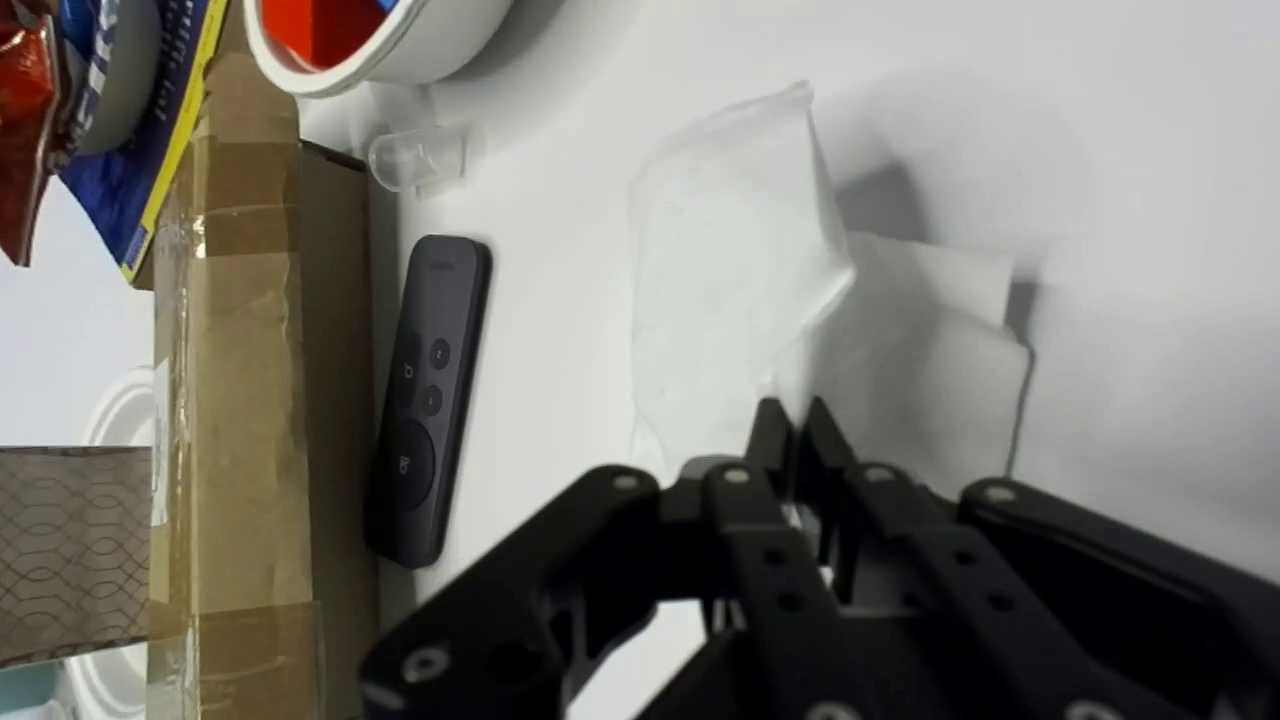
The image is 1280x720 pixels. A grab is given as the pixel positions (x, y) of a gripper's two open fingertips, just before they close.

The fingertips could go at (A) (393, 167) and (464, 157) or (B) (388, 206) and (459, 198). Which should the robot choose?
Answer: A

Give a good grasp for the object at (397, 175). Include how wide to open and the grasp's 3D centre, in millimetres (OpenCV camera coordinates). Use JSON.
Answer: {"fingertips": [[426, 110], [428, 208]], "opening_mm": 46, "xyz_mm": [-96, -90, 324]}

